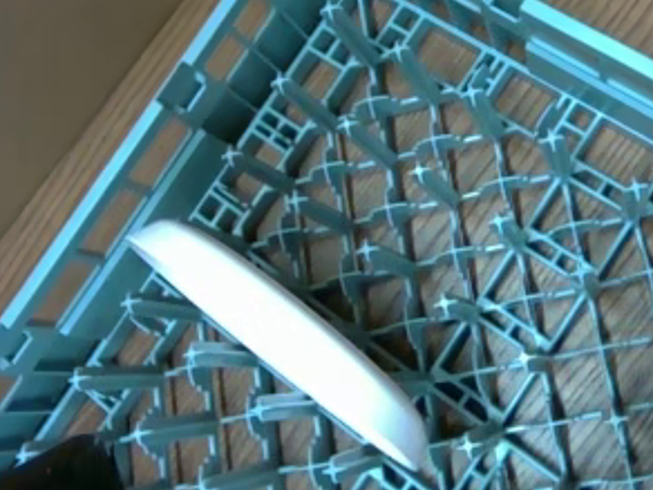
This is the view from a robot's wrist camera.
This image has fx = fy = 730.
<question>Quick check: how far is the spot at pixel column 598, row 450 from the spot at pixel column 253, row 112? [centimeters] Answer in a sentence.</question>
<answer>The spot at pixel column 598, row 450 and the spot at pixel column 253, row 112 sit about 32.2 cm from each other.</answer>
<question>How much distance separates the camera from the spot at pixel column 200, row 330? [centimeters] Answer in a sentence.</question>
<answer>The camera is separated from the spot at pixel column 200, row 330 by 52.6 cm.</answer>
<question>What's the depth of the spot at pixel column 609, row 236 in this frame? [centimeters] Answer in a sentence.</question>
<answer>Measured from the camera, the spot at pixel column 609, row 236 is 42.9 cm away.</answer>
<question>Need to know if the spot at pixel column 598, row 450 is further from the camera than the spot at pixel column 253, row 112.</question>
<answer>no</answer>
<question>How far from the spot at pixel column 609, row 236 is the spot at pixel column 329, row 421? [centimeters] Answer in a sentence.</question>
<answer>The spot at pixel column 609, row 236 lies at a distance from the spot at pixel column 329, row 421 of about 21.5 cm.</answer>
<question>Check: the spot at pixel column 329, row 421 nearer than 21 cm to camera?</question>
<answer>no</answer>
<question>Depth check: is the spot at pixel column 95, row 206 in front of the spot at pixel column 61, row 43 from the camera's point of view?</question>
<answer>yes</answer>
